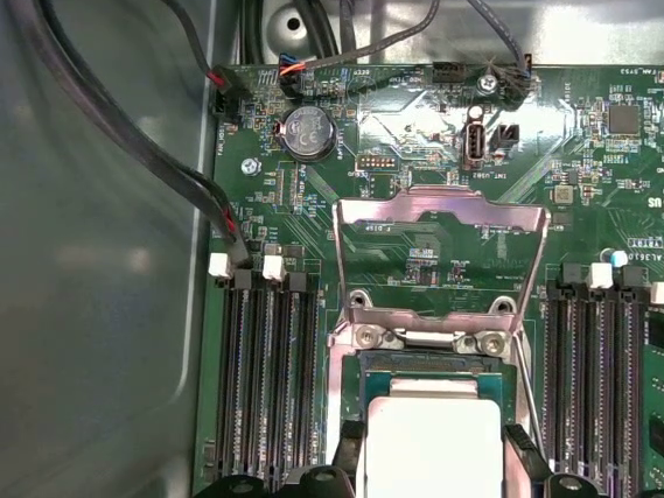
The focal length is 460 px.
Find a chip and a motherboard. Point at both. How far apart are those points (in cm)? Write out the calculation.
Chip: at (623, 116), depth ≈ 17.6 cm
Motherboard: at (623, 154), depth ≈ 17.5 cm
Offset across the image ≈ 1.5 cm
Depth offset = 17.6 - 17.5 = 0.1 cm
Distance = √(offset across the image² + depth offset²) = √(1.5² + 0.1²) = 1.5 cm
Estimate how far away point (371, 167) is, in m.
0.178
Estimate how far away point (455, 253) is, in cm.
17.9
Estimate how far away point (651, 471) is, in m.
0.168
